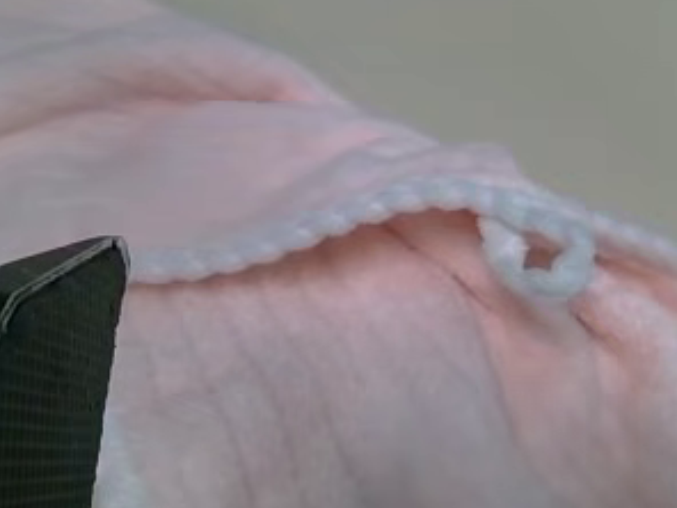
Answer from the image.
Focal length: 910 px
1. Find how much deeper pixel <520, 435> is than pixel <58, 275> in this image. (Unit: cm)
14.1 cm.
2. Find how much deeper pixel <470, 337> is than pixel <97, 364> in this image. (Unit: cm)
14.9 cm.
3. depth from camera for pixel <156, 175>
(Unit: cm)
26.6 cm.
